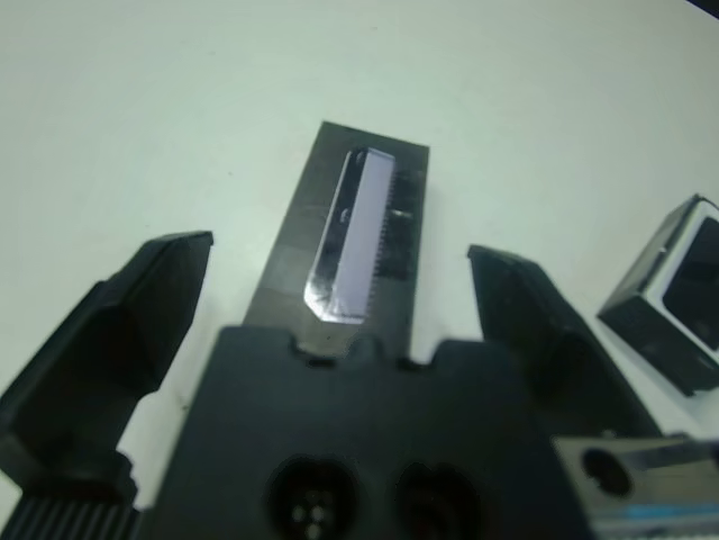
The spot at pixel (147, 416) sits 4 in from the camera.
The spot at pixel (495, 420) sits 2 in from the camera.
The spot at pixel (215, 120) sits 7 in from the camera.
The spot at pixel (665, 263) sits 6 in from the camera.
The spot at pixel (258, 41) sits 9 in from the camera.
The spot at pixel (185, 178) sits 6 in from the camera.
